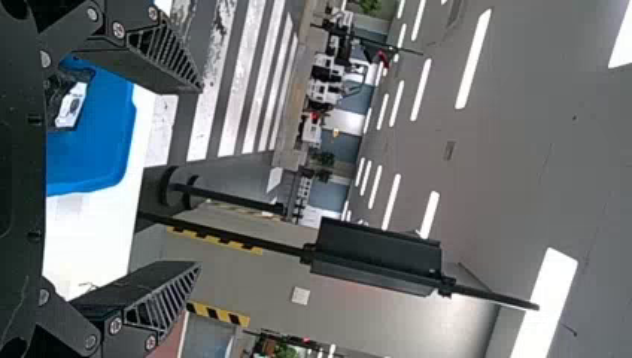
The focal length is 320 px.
- Range to the spot at (377,258)? I need it in feet.
- 5.9ft.
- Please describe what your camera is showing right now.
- The view is turned on its side and shows a large indoor space with a grey ceiling and rows of bright strip lights. My black gripper fingers are at the left, near a blue container on a white surface. A black stand with a dark box-like piece on a pole is in the middle, with white floor stripes and cluttered work areas farther back.
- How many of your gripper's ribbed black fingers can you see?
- I can see two ribbed black fingers.
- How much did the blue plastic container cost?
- I can't tell what the blue container cost from a photo.
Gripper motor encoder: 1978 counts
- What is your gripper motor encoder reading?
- 1978 counts.
- closer one? point (392,187) / point (258,38)
- Point (258,38).
- What's the spatial distance between the spot at (377,258) and point (471,319)? I need it in feet.
- 4.4ft.
